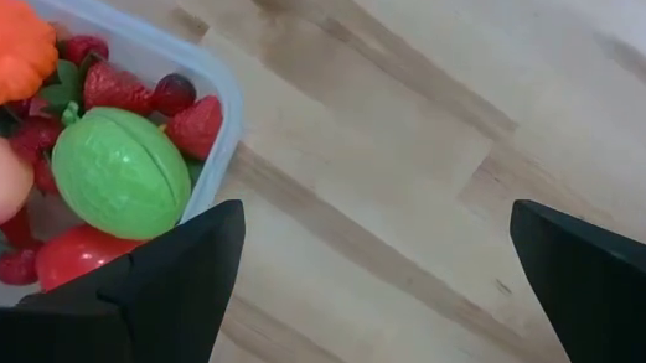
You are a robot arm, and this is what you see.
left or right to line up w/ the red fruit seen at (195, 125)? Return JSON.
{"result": "left"}
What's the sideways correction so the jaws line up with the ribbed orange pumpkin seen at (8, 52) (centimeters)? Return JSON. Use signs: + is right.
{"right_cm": -16.0}
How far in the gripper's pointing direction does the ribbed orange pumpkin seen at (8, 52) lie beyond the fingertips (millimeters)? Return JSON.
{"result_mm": 82}
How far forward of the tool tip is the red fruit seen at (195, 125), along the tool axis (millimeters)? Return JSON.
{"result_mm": 103}
